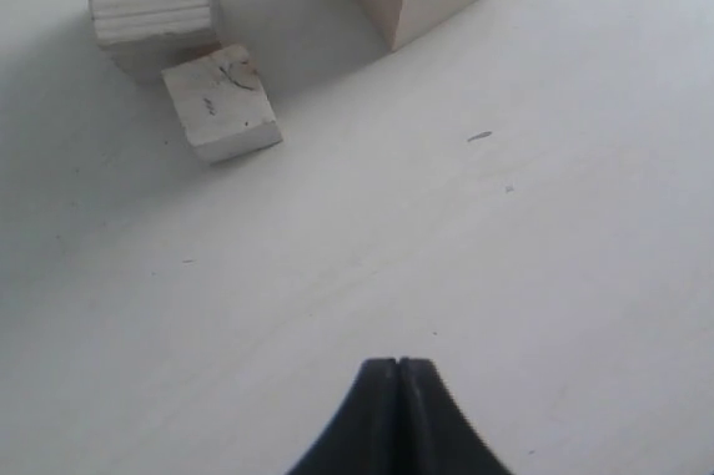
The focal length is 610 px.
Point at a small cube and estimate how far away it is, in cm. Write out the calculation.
Location: (217, 94)
Edge pixels: (203, 57), (242, 153)
Apparent span = sqrt((242 - 203)^2 + (153 - 57)^2) = 104 px
Real span: about 4.8 cm
Distance from the camera = focal length * real span / apparent span = 610 * 4.8 / 104 = 28.2 cm
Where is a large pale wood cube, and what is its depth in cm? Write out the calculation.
Location: (154, 16)
Edge pixels: (94, 27), (218, 22)
Apparent span = sqrt((218 - 94)^2 + (27 - 22)^2) = 124 px
Real span: about 5.2 cm
Distance from the camera = focal length * real span / apparent span = 610 * 5.2 / 124 = 25.6 cm
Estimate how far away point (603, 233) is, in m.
0.332
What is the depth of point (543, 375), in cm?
32.2
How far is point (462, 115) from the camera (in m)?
0.331
